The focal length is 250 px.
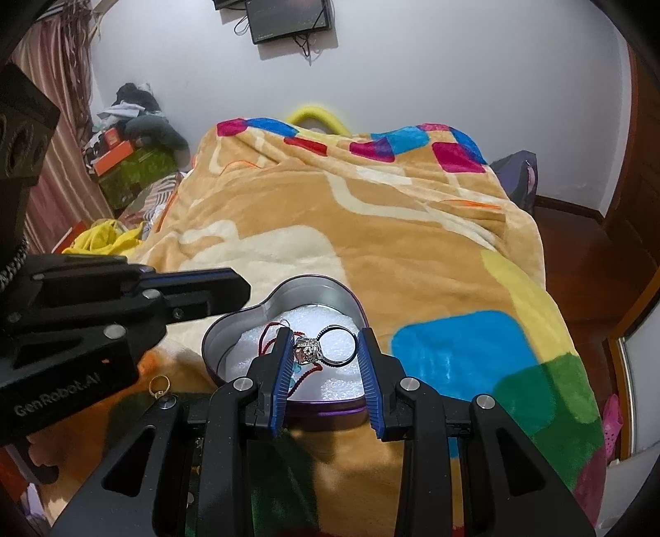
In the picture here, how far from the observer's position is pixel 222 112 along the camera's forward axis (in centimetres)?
124.2

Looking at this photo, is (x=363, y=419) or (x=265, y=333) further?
(x=265, y=333)

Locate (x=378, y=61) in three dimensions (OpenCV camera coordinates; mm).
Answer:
(276, -1029, 897)

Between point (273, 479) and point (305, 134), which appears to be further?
point (305, 134)

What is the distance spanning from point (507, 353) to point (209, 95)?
1.73 meters

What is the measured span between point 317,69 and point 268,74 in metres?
0.27

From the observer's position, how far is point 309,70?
100.0 cm

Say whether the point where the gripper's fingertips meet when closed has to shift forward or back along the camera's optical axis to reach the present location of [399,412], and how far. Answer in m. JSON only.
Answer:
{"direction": "back", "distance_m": 0.060}

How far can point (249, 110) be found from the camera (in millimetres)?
1222

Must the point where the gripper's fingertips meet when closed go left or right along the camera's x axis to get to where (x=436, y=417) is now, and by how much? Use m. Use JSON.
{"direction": "right", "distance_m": 0.033}

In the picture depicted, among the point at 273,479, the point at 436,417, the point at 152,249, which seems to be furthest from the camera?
the point at 152,249

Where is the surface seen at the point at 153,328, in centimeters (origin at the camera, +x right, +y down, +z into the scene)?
(-5.9, 1.9, 7.4)

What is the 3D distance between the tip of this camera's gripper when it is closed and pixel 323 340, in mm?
19

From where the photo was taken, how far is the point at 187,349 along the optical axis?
173mm

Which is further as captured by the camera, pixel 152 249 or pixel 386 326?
pixel 152 249

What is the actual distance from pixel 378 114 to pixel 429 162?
0.83 meters

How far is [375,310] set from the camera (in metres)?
0.18

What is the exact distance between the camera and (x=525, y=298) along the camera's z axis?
166mm

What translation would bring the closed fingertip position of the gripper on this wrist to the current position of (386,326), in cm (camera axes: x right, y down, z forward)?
(4.5, 0.1, 4.5)

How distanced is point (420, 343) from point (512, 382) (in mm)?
73

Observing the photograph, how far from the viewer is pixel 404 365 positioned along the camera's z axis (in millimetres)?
149

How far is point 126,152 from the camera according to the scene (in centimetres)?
107.3

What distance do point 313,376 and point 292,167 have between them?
0.28 metres

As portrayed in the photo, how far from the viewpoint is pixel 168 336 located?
0.19m

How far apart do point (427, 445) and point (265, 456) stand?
100mm

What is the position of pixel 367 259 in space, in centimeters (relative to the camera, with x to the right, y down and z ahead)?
(4.0, -1.3, 22.3)

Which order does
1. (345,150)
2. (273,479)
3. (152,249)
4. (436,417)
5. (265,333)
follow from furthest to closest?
(345,150) > (152,249) > (265,333) > (273,479) > (436,417)
